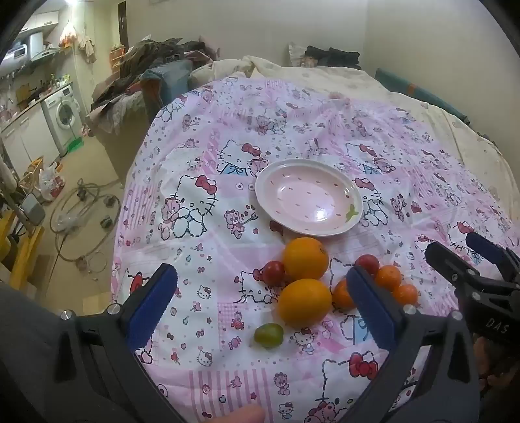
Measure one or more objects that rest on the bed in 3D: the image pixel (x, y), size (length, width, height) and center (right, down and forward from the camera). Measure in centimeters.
large orange fruit: [303, 303]; [5.4, 5.2, 3.3]; [4.8, 10.5, 20.3] cm

